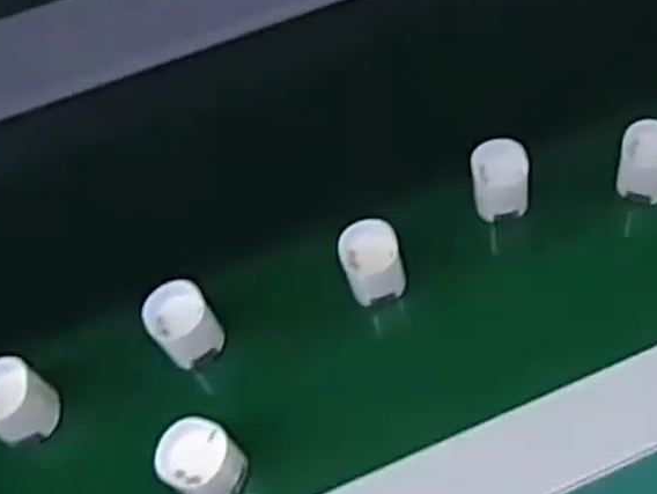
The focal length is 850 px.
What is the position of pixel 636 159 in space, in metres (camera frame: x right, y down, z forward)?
(0.163, -0.046, 0.430)

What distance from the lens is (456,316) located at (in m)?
0.47

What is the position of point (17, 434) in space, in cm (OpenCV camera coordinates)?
(-14.5, 8.6, 43.6)

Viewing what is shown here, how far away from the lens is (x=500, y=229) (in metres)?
0.48

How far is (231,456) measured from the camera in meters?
0.40

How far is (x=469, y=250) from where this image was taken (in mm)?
490

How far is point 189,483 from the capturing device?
1.281 ft

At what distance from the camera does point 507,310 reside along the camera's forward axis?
46.4cm

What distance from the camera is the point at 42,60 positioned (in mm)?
586

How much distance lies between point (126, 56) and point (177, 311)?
0.24m

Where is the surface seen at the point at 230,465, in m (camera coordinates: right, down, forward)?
(-0.042, 0.095, 0.401)

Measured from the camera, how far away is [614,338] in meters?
0.44

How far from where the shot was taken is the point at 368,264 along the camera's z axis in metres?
0.43
